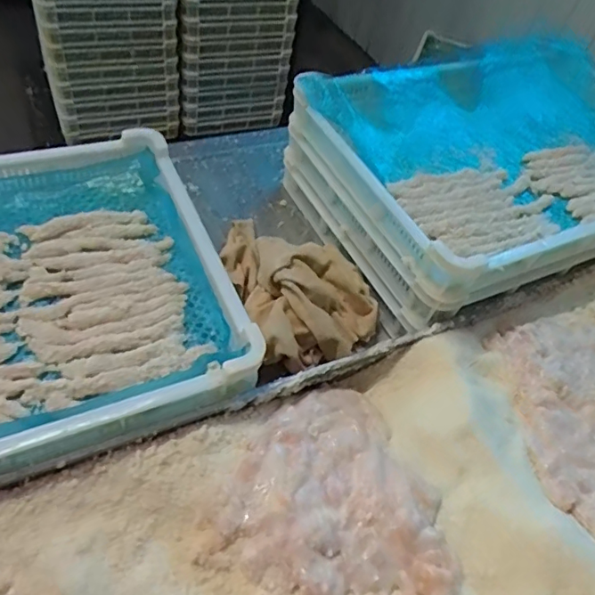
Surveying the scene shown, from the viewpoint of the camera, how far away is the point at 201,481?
1.634 feet

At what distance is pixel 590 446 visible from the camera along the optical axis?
56.2 cm

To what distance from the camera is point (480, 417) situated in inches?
21.70

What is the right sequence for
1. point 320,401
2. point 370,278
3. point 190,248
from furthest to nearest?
point 370,278 → point 190,248 → point 320,401

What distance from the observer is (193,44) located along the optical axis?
5.511 ft

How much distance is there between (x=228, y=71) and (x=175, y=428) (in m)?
1.625

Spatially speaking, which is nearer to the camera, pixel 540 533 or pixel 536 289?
pixel 540 533

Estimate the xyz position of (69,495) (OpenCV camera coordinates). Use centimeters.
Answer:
(-20.2, 17.5, 47.5)

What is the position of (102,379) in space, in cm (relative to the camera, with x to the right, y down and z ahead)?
(-18.9, 8.0, 52.2)

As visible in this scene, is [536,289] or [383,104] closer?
[536,289]

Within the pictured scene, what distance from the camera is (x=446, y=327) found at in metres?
0.642

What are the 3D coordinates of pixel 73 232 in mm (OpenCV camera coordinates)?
(-266, -78, 638)

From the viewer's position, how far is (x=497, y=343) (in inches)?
25.35

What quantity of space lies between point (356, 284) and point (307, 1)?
4.662ft

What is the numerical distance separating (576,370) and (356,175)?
1.147 ft

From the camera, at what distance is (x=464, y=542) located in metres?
0.491

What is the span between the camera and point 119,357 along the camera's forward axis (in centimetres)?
54.5

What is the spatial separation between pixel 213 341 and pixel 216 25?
4.598ft

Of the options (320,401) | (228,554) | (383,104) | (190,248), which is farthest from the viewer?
(383,104)

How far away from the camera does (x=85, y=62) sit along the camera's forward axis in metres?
1.654

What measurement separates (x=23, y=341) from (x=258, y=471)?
0.899 ft

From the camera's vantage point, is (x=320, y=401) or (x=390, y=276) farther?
(x=390, y=276)

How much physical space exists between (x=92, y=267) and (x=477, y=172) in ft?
1.722
